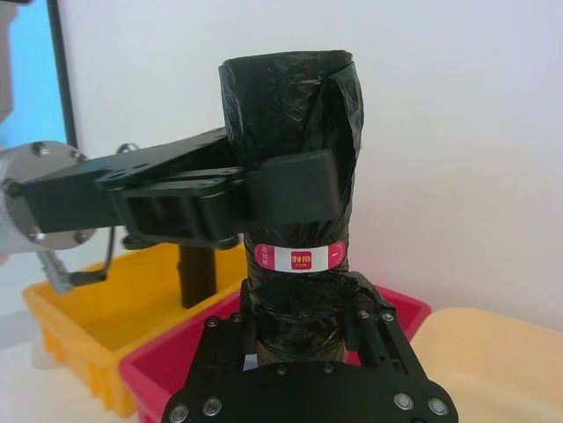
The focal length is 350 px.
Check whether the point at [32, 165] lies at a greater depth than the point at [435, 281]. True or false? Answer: False.
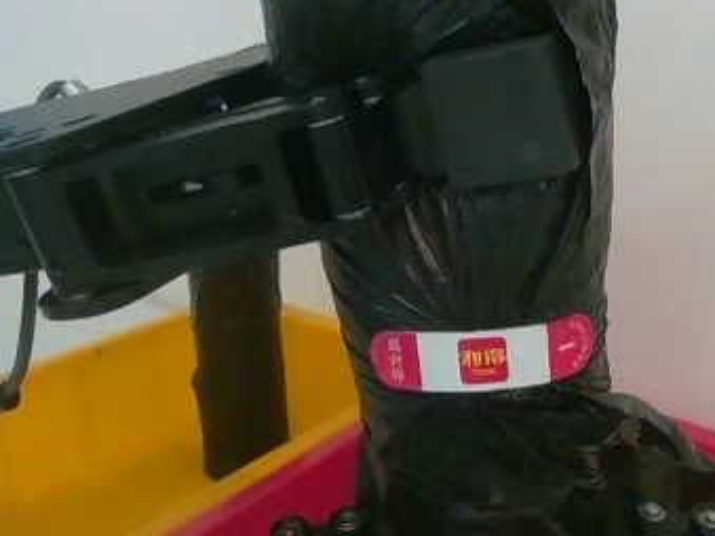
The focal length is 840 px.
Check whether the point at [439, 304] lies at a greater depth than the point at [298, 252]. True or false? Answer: False.
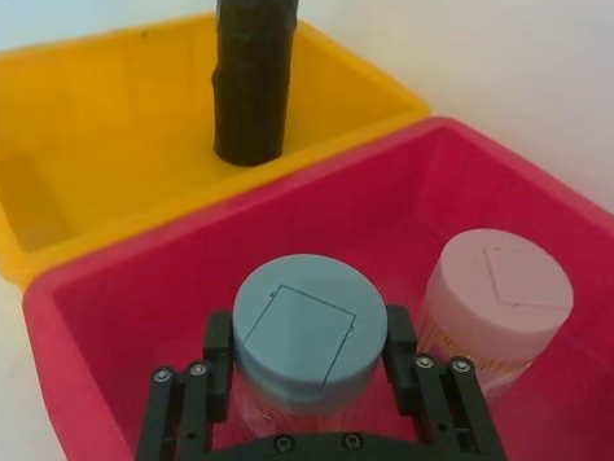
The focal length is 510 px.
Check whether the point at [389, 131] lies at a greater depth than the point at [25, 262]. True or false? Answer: True.
